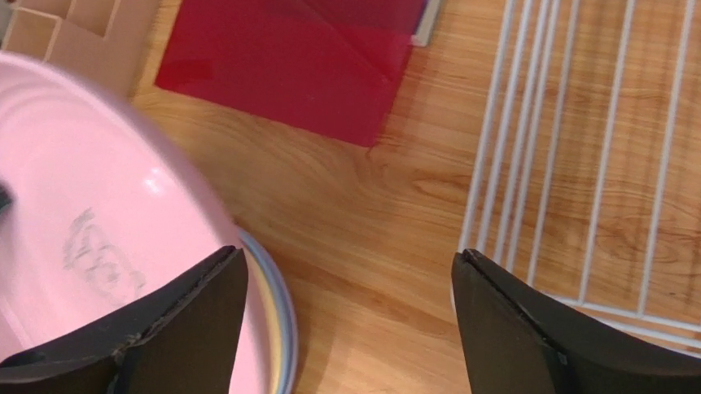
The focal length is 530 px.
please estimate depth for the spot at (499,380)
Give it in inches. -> Maybe 4.0 inches.
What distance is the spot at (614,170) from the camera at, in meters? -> Approximately 0.330 meters.
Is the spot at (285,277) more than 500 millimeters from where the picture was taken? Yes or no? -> No
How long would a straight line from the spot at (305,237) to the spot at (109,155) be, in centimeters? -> Somewhere around 22.8 centimeters.
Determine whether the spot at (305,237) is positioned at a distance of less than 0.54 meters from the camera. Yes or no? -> Yes
